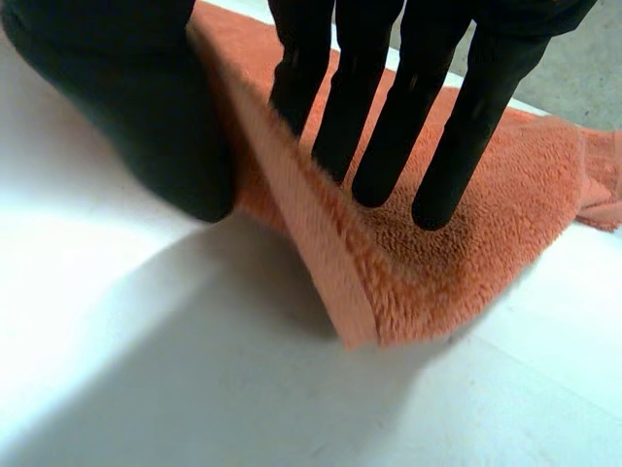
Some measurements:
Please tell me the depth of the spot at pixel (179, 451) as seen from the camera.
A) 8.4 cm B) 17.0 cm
A

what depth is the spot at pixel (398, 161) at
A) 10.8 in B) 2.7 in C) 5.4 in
C

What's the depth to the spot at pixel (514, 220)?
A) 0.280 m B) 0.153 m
B

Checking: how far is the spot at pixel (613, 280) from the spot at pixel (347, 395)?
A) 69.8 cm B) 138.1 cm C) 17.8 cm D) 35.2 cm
C

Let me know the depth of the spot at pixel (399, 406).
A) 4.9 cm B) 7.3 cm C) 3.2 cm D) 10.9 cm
D

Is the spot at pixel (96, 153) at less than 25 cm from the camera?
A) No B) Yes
B

